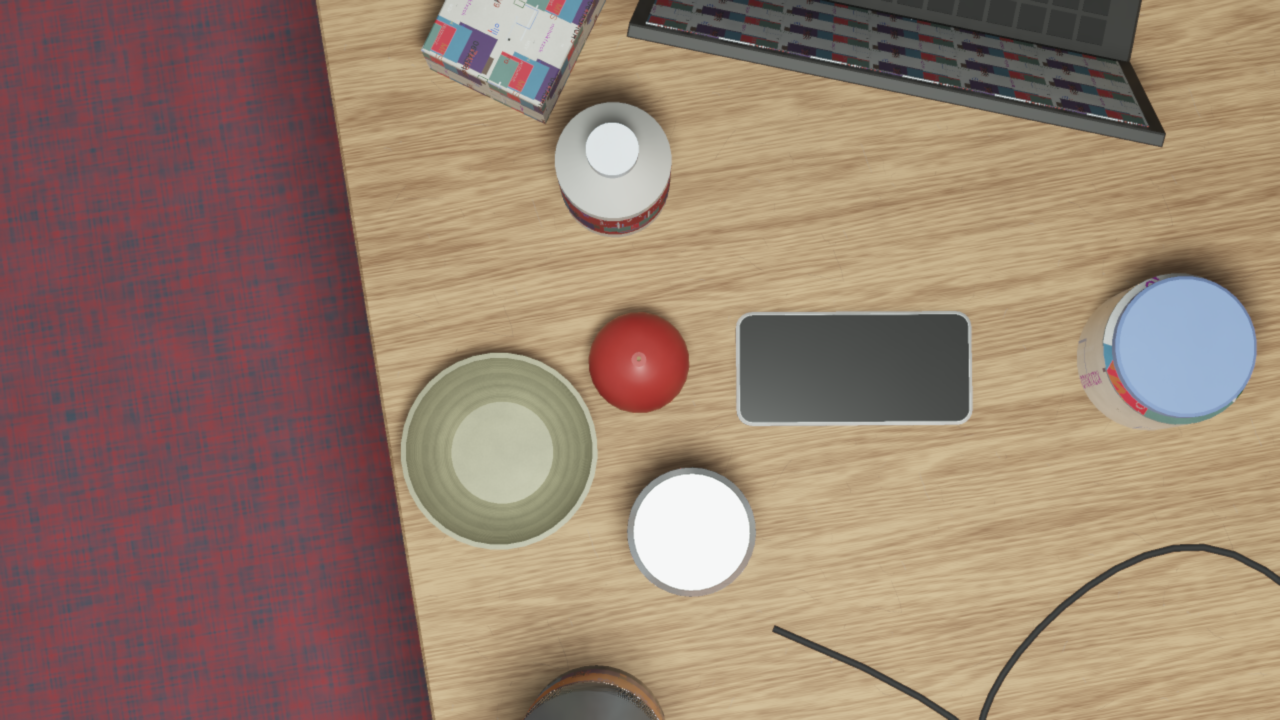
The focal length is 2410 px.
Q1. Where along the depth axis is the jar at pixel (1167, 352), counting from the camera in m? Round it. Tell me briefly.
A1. It's about 1.4 m away.

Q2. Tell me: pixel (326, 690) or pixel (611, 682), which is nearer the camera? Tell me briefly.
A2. Going with pixel (611, 682).

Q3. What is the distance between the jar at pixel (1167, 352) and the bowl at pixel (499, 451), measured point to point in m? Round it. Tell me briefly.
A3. That's roughly 0.4 m.

